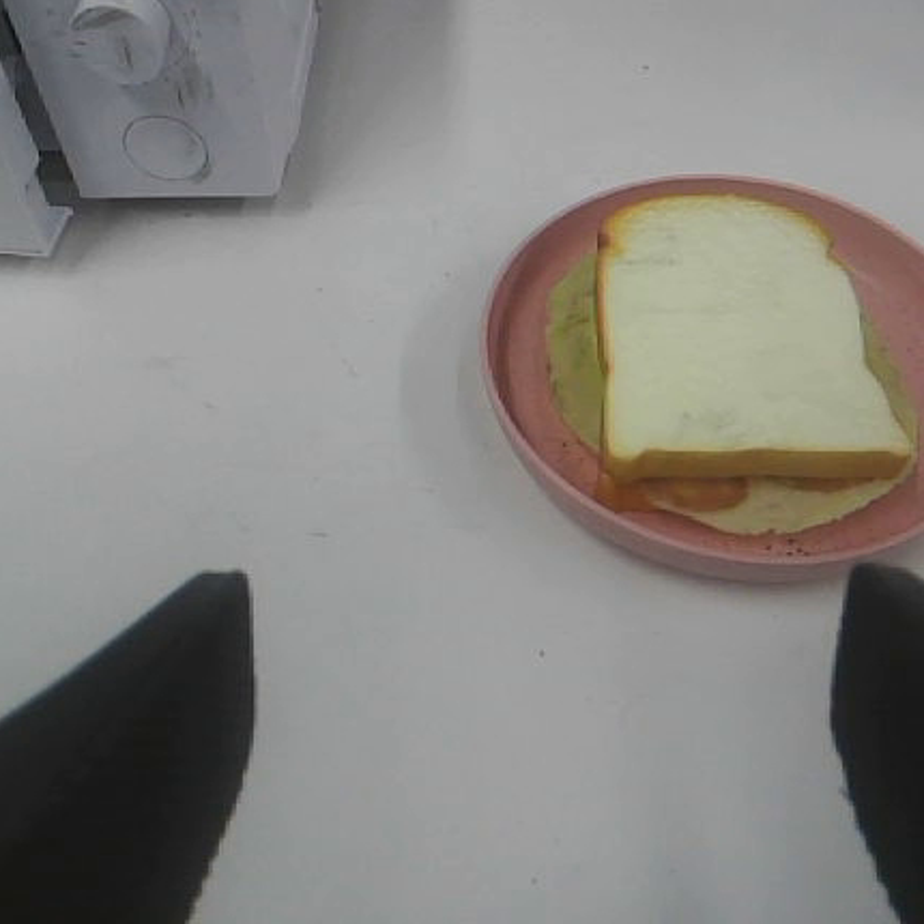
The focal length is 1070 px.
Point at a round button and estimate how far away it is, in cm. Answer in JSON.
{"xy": [166, 149], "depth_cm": 48.5}
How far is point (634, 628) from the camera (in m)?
0.39
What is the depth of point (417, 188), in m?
0.54
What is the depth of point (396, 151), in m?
0.56
